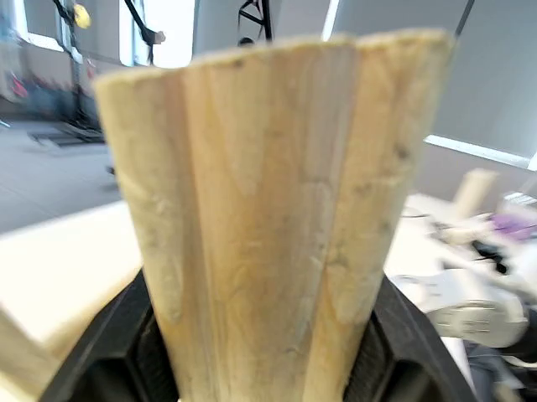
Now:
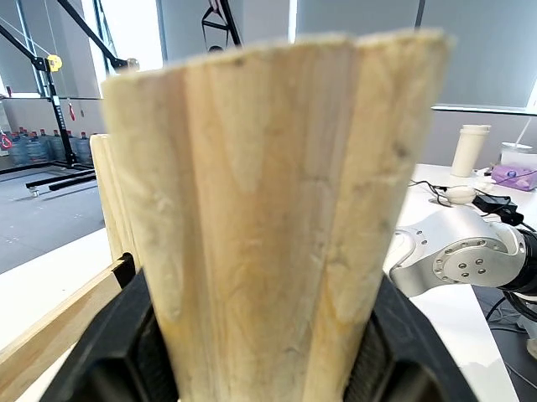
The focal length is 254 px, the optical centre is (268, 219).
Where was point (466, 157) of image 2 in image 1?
[470, 199]
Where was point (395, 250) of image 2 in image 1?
hidden
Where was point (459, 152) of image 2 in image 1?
[462, 194]
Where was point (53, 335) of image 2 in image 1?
hidden
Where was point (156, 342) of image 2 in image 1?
on the gripper
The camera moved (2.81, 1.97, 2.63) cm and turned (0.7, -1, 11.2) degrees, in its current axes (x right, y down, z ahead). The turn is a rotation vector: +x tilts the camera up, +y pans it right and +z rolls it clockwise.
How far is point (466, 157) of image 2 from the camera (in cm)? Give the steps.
Match in image 1: (470, 199)
Lens distortion: small
Without the rotation = (470, 199) rotated by (-0.7, 1, -11.2) degrees = (469, 162)
Shift in y = 162 − 157 = 5 px, too small to triangulate
Estimated depth ≈ 93.1 cm
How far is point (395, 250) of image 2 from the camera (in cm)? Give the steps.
Match in image 1: hidden, so can't triangulate
Estimated depth ≈ 25.4 cm
